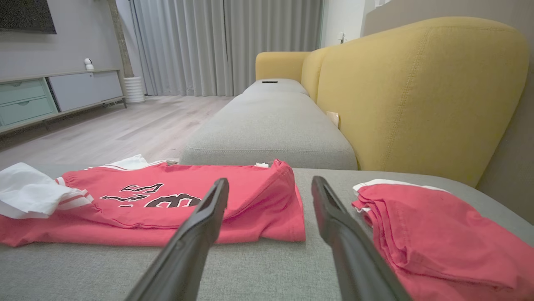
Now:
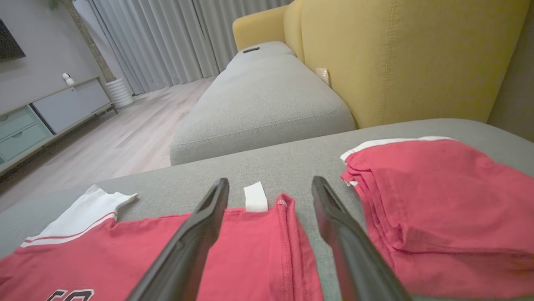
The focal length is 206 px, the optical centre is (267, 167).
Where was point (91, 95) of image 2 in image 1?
[106, 85]
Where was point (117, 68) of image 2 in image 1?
[138, 67]
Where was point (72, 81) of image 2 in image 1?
[92, 67]
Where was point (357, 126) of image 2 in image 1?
[359, 169]
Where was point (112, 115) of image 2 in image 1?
[120, 108]
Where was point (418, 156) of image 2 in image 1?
[421, 198]
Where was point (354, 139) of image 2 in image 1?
[361, 177]
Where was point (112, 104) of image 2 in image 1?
[124, 98]
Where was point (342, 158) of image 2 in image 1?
[354, 188]
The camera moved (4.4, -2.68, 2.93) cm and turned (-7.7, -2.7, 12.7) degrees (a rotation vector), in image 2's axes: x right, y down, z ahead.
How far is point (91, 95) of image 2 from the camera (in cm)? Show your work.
In image 1: (106, 85)
Lens distortion: too large to triangulate
Depth ≈ 232.8 cm
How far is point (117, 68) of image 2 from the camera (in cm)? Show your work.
In image 1: (138, 67)
Lens distortion: small
Without the rotation = (138, 67) rotated by (7.7, 2.7, -12.7) degrees = (121, 66)
Parallax in x = 121 - 117 = 4 px, too small to triangulate
Depth ≈ 326.4 cm
